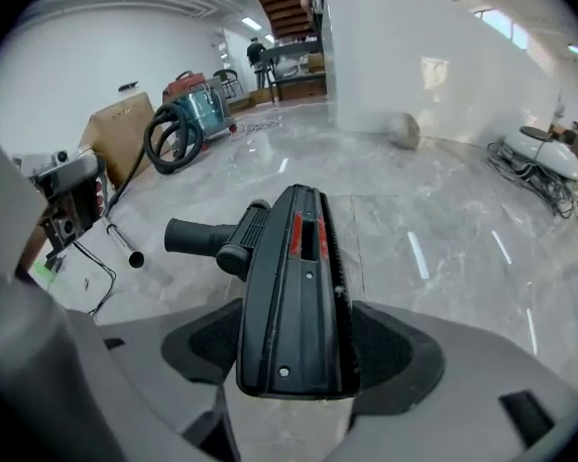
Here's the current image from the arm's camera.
depth of the spot at pixel (317, 111)
In cm, please. Roughly is fine. 90 centimeters.
How much greater is the camera distance to the spot at pixel (196, 103) than to the spot at pixel (265, 336)? In cm, please. Roughly is fine. 54 centimeters.
Is it the spot at pixel (382, 129) or the spot at pixel (421, 267) that's closer to the camera? The spot at pixel (421, 267).
